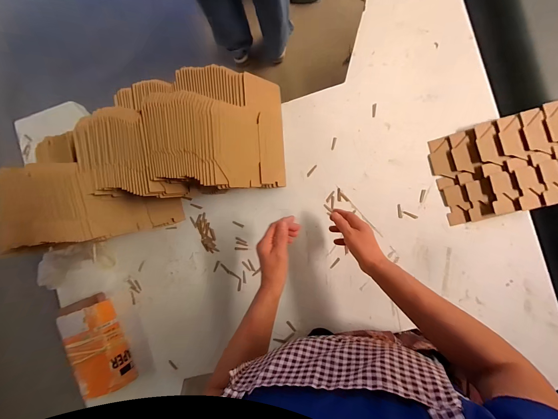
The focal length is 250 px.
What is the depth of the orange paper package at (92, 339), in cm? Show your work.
Opposite edges: (79, 301), (113, 391)
Real size ≈ 24.7 cm
Apparent size = sqrt((113 - 79)^2 + (391 - 301)^2) = 96 px
Distance = focal length * real size / apparent size = 250 * 24.7 / 96 = 64.3 cm
